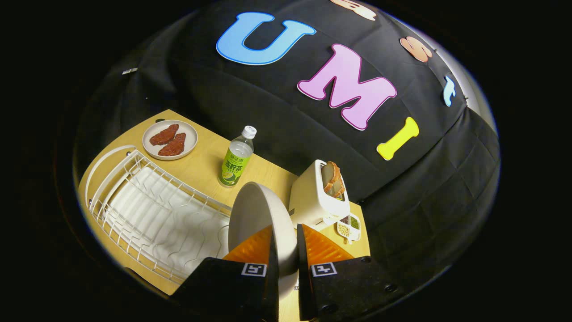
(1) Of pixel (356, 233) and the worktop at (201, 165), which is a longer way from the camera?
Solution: pixel (356, 233)
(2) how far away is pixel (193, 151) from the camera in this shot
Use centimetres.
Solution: ~38.8cm
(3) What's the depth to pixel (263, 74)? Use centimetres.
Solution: ~40.1cm
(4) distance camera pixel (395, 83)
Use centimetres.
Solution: ~38.8cm
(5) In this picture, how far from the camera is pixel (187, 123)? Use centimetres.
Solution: ~40.9cm
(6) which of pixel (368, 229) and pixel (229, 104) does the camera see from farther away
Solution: pixel (368, 229)
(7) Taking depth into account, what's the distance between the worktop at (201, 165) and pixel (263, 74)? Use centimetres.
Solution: ~39.8cm
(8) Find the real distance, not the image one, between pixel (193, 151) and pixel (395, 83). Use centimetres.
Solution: ~81.8cm
